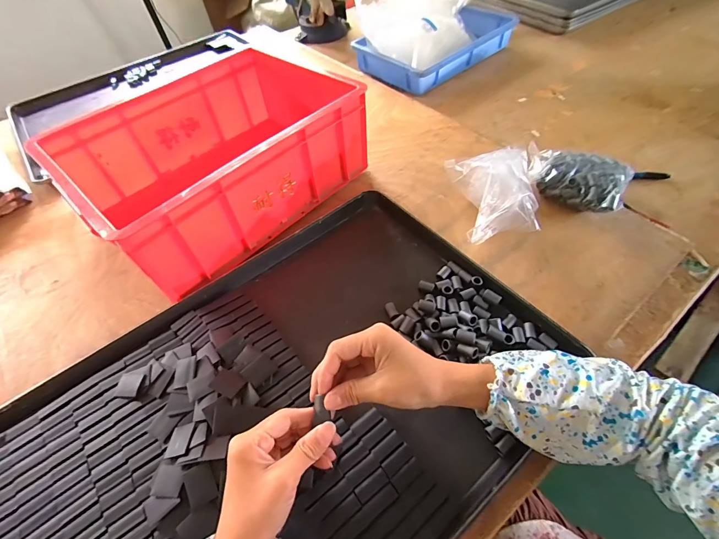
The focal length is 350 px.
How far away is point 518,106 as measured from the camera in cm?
74.2

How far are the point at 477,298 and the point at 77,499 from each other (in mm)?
477

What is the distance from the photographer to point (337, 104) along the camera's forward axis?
1.651 feet

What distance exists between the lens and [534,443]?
0.323 m

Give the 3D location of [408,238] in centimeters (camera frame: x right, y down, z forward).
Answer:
(7.4, -4.7, 52.9)

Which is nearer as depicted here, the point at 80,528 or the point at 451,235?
the point at 80,528

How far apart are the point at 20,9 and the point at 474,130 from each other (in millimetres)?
2420

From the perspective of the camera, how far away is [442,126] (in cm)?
69.9

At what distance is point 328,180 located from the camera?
577mm

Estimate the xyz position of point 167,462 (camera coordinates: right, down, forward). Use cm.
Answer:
(-19.0, 19.1, 34.9)

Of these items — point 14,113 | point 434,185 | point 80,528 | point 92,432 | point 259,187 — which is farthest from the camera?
point 14,113

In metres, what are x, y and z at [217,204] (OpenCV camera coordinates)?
(-0.178, -0.081, 0.441)

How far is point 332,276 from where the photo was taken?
50.4 cm

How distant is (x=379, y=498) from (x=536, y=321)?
0.869ft

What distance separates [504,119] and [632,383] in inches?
22.77

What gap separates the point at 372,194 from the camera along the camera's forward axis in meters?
0.567

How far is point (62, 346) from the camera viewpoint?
1.534 feet

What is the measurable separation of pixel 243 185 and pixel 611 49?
1.073m

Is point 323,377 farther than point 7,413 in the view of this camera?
No

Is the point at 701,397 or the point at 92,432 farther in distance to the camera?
the point at 92,432

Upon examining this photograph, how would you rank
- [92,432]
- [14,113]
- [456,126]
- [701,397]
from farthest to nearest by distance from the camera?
[14,113]
[456,126]
[92,432]
[701,397]

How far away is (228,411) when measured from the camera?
370mm

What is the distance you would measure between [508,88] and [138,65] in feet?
3.068
